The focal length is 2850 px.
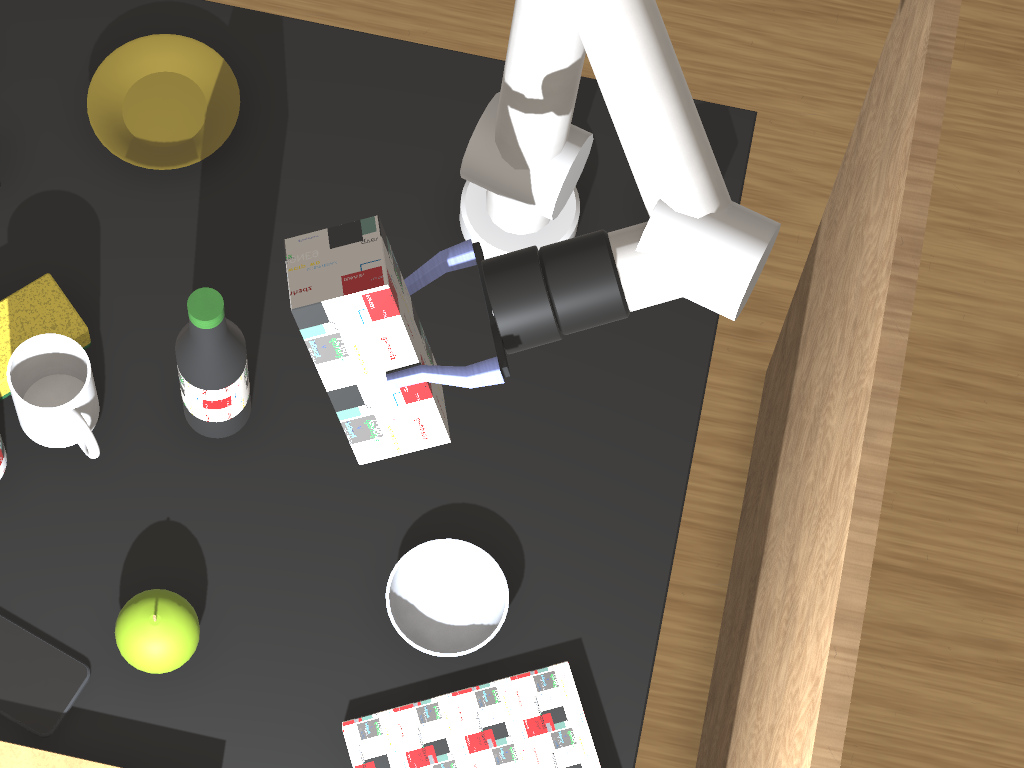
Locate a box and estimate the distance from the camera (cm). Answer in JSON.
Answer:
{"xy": [364, 338], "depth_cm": 218.0}

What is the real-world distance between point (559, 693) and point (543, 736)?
1.59 inches

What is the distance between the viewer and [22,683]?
2440 millimetres

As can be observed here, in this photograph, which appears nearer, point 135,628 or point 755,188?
point 135,628

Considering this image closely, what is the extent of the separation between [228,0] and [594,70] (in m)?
1.309

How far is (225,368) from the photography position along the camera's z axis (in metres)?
2.407

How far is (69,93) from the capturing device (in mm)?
2660

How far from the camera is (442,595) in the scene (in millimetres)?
2493

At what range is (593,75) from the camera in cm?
340.8

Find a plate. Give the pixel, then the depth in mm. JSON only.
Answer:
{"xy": [163, 101], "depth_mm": 2658}

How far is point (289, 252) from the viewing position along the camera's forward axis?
7.161 ft

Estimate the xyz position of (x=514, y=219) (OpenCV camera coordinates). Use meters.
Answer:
(0.002, -0.148, 2.565)

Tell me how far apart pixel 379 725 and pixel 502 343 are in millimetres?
406

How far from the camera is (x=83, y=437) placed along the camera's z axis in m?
2.457

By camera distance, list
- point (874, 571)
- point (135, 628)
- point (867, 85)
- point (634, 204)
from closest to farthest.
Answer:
point (135, 628)
point (634, 204)
point (874, 571)
point (867, 85)

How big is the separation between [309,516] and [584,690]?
28.7 centimetres

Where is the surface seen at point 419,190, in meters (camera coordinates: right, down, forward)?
(-0.086, -0.179, 2.642)

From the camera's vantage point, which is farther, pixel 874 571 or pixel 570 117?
pixel 874 571

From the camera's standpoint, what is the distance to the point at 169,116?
2.652m
